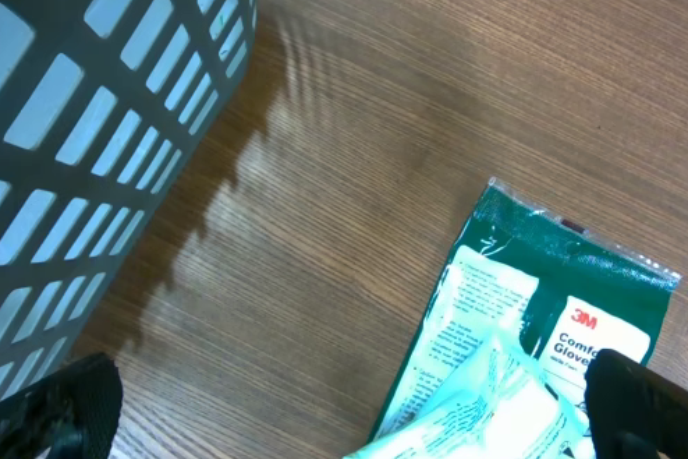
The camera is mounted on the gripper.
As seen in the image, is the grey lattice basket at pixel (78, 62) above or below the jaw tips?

Above.

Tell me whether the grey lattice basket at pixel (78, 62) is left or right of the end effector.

Left.

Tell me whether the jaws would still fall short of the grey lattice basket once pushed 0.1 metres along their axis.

No.

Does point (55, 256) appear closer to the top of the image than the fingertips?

Yes.

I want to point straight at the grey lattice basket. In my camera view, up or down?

Up.

